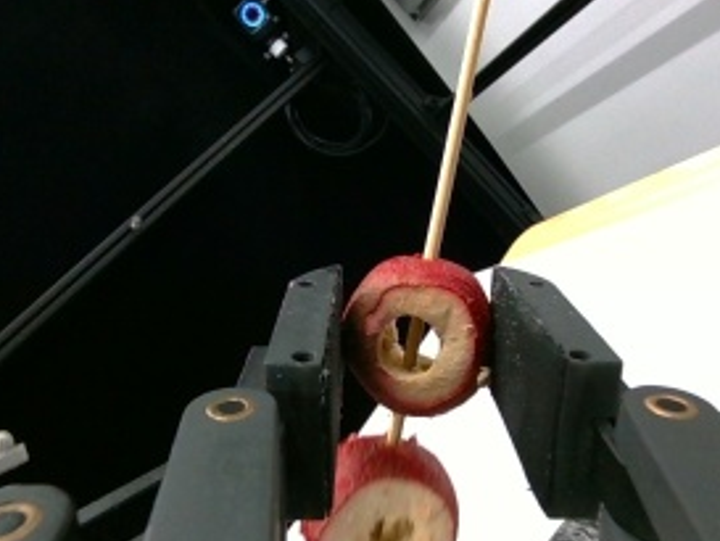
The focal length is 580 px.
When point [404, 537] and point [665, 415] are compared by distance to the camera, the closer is point [665, 415].
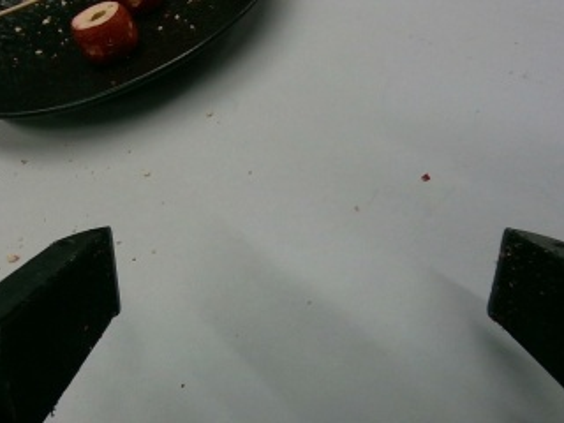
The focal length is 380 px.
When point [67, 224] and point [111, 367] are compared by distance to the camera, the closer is point [111, 367].
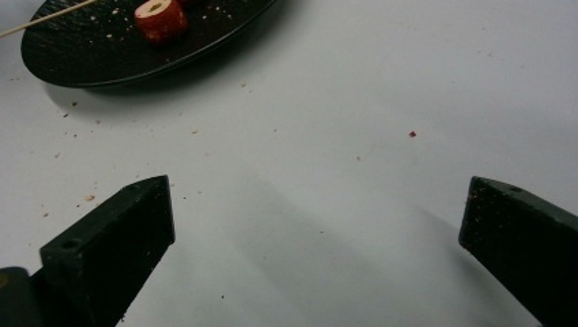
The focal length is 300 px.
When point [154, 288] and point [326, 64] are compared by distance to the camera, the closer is point [154, 288].
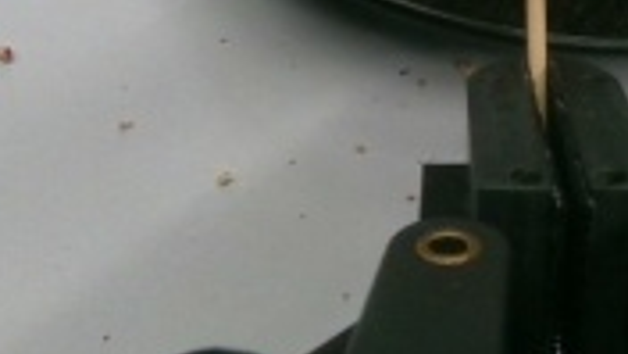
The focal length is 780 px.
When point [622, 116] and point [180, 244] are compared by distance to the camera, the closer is point [622, 116].
